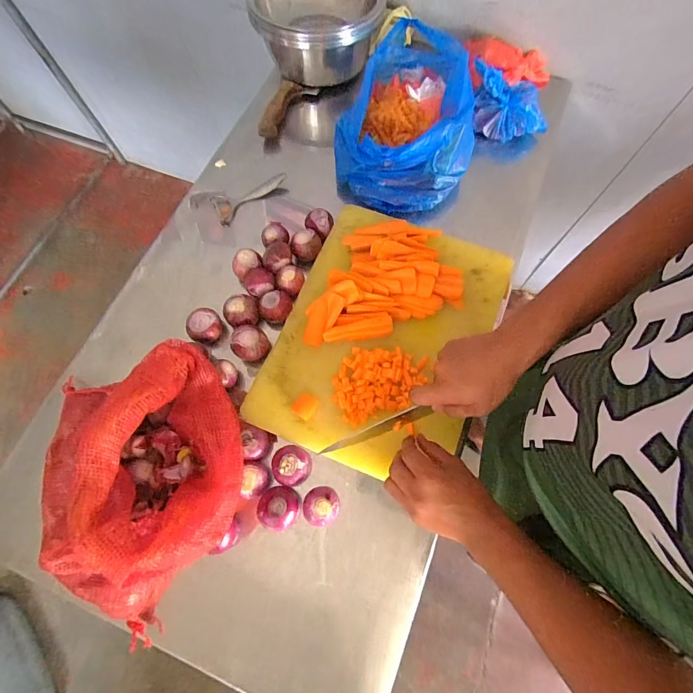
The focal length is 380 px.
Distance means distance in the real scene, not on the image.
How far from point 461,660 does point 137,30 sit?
2.112 m

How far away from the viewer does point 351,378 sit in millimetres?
552

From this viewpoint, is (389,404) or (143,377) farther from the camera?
(389,404)

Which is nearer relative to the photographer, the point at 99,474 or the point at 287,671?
the point at 99,474

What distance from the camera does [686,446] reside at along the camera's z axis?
0.624 ft

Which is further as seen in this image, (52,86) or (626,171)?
(52,86)

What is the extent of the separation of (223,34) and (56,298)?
1.139 m

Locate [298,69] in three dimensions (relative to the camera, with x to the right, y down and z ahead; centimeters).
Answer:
(-9.3, -53.3, 72.6)

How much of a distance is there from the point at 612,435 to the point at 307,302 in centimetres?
44.1

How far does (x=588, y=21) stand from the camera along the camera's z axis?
65.9 cm

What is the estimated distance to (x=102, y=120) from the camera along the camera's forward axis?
60.03 inches

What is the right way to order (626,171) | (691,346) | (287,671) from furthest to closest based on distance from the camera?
1. (626,171)
2. (287,671)
3. (691,346)

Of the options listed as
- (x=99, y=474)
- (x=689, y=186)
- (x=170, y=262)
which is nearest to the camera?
(x=689, y=186)

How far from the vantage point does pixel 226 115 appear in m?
1.418

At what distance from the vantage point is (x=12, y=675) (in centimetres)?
106.6

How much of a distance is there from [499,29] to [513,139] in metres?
0.261

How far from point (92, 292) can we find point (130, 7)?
0.990 meters

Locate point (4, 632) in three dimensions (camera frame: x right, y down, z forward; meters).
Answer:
(-0.986, 0.825, 1.115)

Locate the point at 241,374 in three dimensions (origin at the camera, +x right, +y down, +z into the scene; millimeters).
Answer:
(-162, 43, 584)

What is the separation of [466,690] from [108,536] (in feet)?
3.882

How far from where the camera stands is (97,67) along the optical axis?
1.330 m

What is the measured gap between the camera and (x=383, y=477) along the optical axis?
502 mm

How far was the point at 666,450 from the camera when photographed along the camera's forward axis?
199 mm
